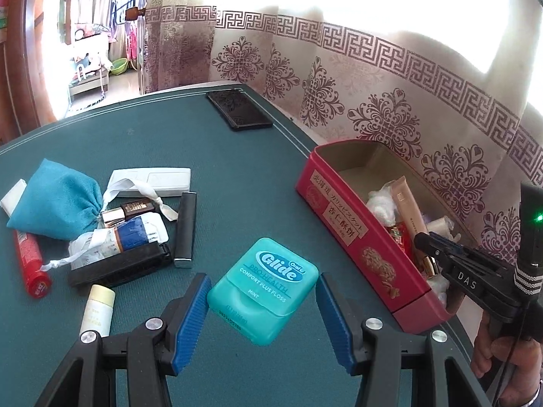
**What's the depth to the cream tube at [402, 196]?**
0.24 meters.

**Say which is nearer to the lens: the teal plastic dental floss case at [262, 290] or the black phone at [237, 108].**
The teal plastic dental floss case.

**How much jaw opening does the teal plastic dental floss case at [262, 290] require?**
0.04 meters.

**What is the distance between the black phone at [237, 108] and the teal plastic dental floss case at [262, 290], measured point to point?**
0.39 meters.

